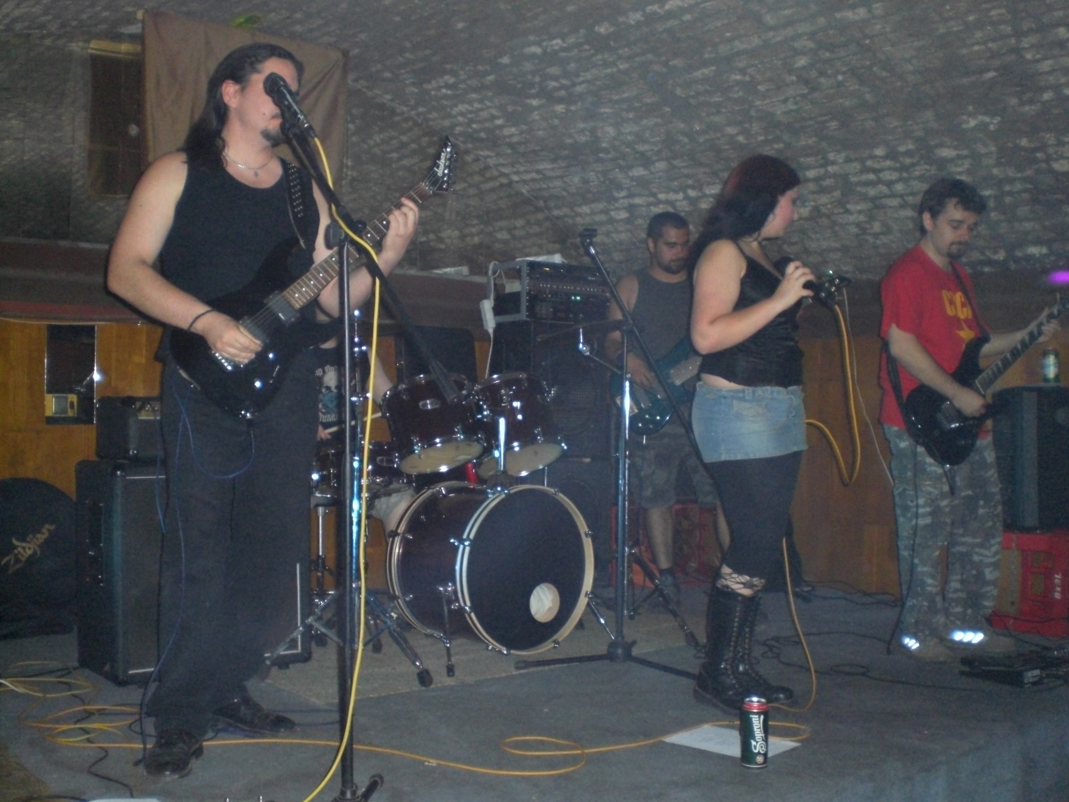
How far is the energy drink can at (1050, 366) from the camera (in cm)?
468.0
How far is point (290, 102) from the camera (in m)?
2.67
